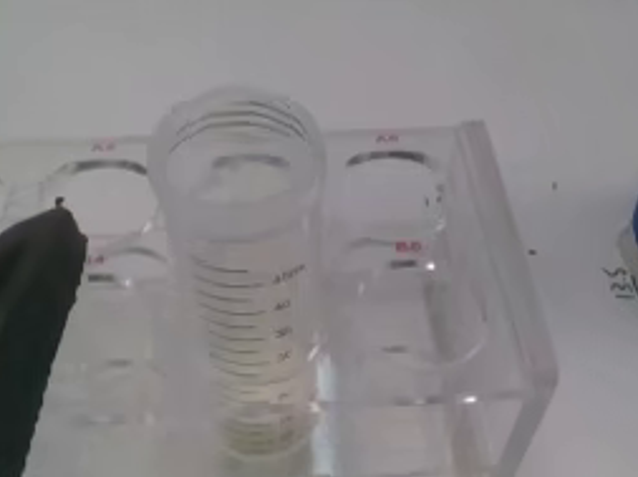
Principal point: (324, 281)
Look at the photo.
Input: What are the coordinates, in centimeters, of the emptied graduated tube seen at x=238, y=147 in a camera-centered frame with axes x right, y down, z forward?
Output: [-1.5, -2.3, 14.2]
